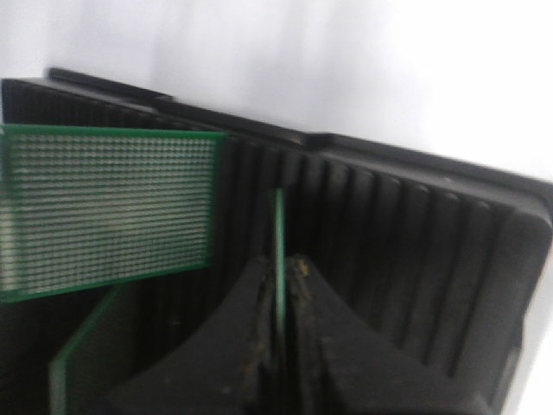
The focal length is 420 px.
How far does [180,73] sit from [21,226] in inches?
4.52

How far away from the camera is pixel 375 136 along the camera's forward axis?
0.18 meters

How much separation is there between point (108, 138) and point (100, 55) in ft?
0.40

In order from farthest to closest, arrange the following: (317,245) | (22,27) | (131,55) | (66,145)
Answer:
1. (22,27)
2. (131,55)
3. (317,245)
4. (66,145)

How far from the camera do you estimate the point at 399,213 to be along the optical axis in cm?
14.6

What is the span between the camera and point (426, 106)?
0.17 meters

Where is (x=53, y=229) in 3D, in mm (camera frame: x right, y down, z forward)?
(-76, 14, 144)

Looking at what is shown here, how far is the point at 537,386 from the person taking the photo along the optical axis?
0.16 metres

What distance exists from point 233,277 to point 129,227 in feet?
0.16

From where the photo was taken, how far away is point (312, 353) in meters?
0.08

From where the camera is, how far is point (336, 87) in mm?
187

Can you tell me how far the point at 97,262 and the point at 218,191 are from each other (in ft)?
0.17

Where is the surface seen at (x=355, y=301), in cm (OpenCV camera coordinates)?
(2.9, 4.2, 15.9)

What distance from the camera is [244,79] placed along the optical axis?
206mm

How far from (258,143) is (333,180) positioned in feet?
0.11

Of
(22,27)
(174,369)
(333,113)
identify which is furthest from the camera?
(22,27)

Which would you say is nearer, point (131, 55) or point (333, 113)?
point (333, 113)

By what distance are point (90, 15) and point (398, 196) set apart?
205 mm

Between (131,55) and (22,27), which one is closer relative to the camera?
(131,55)

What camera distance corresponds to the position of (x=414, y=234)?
0.475ft

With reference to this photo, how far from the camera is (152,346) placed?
211mm

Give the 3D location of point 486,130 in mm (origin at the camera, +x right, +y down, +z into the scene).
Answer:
(80, -22, 163)
